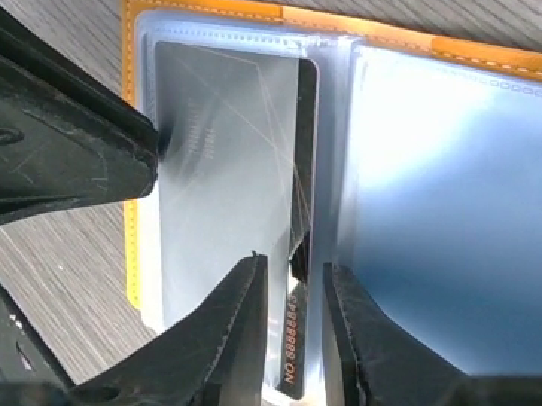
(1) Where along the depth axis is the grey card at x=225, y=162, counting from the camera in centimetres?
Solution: 16.4
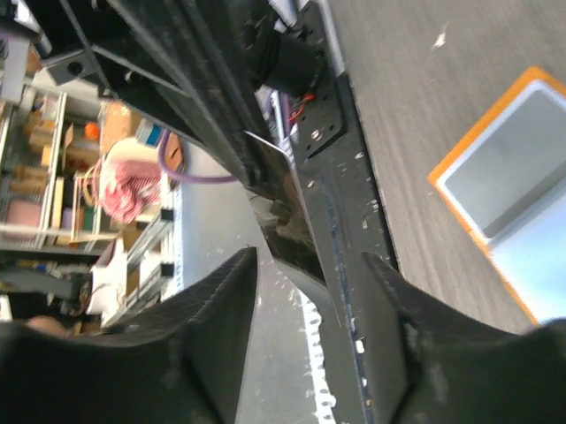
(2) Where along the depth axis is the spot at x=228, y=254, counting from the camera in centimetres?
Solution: 57.2
